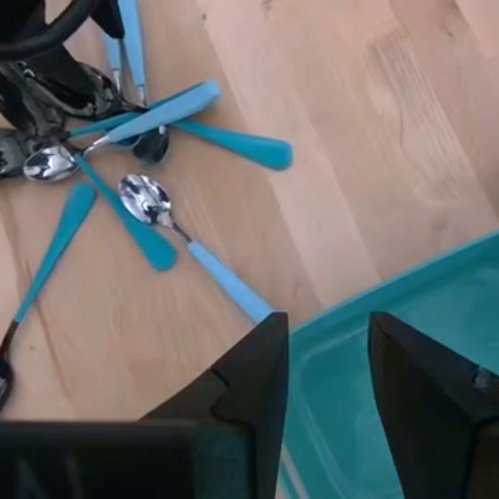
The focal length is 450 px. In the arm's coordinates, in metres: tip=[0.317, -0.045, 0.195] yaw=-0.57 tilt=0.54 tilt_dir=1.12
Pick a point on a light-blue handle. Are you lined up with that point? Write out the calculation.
Light-blue handle: pixel (243, 295)
Going straight down, the gripper lands at: (321, 331)
Gap right in the image ≈ -0.054 m
Gap up in the image ≈ 0.025 m
Image right, in the arm's axes = (cos(yaw), sin(yaw)) = (cos(-0.57), sin(-0.57)) = (0.842, -0.540)
Image up, in the arm's axes = (-sin(yaw), cos(yaw)) = (0.540, 0.842)
Move = gap right · image right + gap up · image up = -0.054 · (0.842, -0.540) + 0.025 · (0.540, 0.842) = (-0.032, 0.050) m
Goal = tip + move = (0.317, -0.045) + (-0.032, 0.050) = (0.285, 0.005) m
Length of the move = √((-0.032)² + 0.050²) = 0.059 m
Lined up (within 0.02 m)? 0.059 ≥ 0.02, so no
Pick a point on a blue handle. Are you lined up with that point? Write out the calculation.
Blue handle: pixel (203, 92)
Going straight down, the gripper lands at: (321, 331)
Gap right in the image ≈ -0.084 m
Gap up in the image ≈ 0.172 m
Image right, in the arm's axes = (cos(yaw), sin(yaw)) = (cos(-0.57), sin(-0.57)) = (0.842, -0.540)
Image up, in the arm's axes = (-sin(yaw), cos(yaw)) = (0.540, 0.842)
Move = gap right · image right + gap up · image up = -0.084 · (0.842, -0.540) + 0.172 · (0.540, 0.842) = (0.022, 0.190) m
Goal = tip + move = (0.317, -0.045) + (0.022, 0.190) = (0.339, 0.145) m
Length of the move = √(0.022² + 0.190²) = 0.191 m
Lined up (within 0.02 m)? 0.191 ≥ 0.02, so no
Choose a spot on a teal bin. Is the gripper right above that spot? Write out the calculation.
Teal bin: pixel (498, 298)
Going straight down, the gripper lands at: (321, 331)
Gap right in the image ≈ 0.122 m
Gap up in the image ≈ 0.022 m
Image right, in the arm's axes = (cos(yaw), sin(yaw)) = (cos(-0.57), sin(-0.57)) = (0.842, -0.540)
Image up, in the arm's axes = (-sin(yaw), cos(yaw)) = (0.540, 0.842)
Move = gap right · image right + gap up · image up = 0.122 · (0.842, -0.540) + 0.022 · (0.540, 0.842) = (0.115, -0.047) m
Goal = tip + move = (0.317, -0.045) + (0.115, -0.047) = (0.432, -0.092) m
Length of the move = √(0.115² + (-0.047)²) = 0.124 m
Lined up (within 0.02 m)? 0.124 ≥ 0.02, so no
